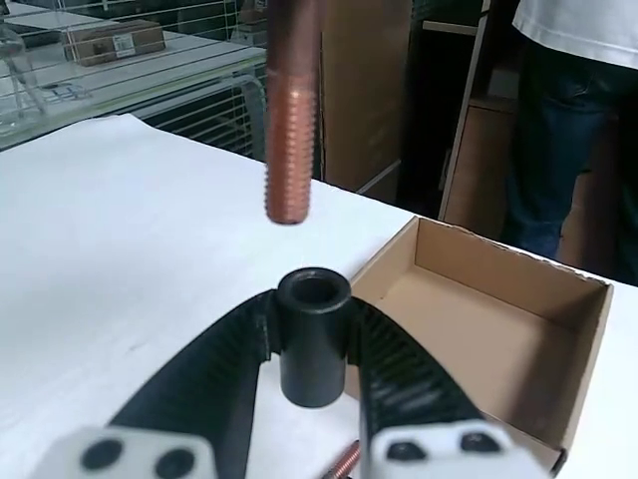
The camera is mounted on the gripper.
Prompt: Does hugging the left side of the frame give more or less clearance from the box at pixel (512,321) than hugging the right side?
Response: More.

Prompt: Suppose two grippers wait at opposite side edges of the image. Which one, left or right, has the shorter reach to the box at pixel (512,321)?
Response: Right.

